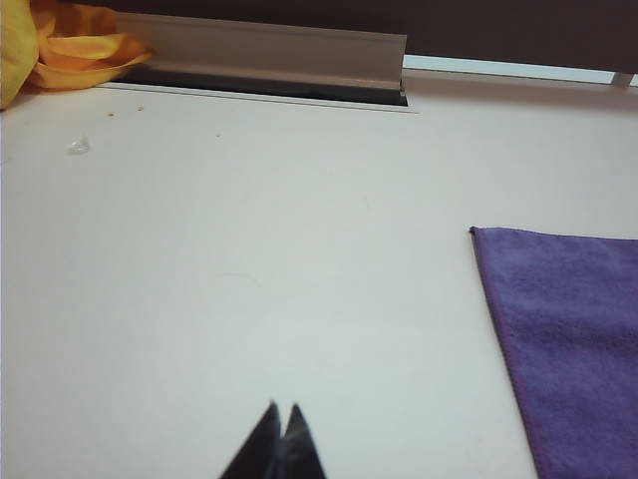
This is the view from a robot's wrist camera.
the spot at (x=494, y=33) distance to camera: 0.581m
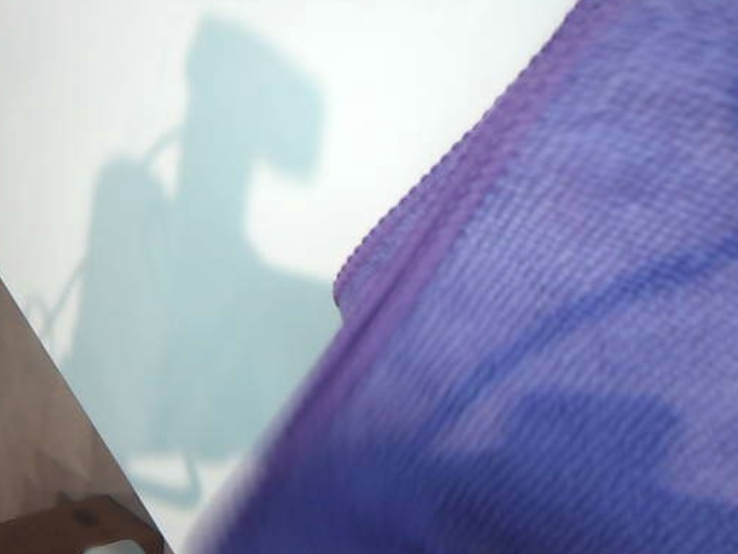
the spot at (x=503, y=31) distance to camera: 0.150m
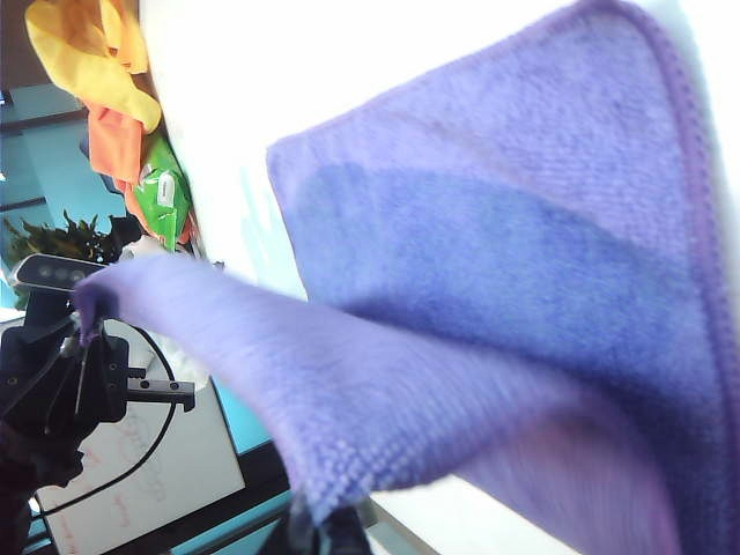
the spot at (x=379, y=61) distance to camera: 0.201m
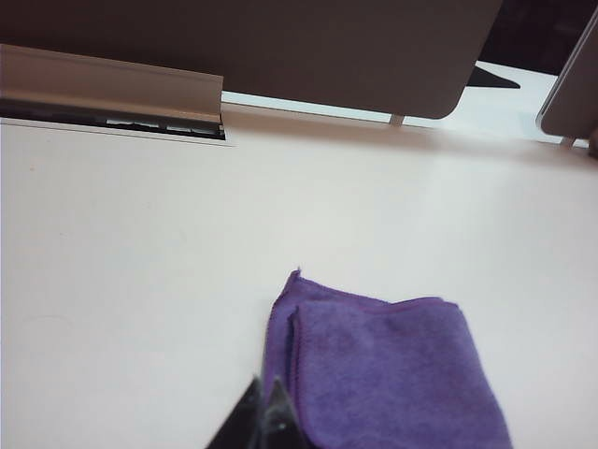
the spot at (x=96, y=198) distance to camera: 0.401m
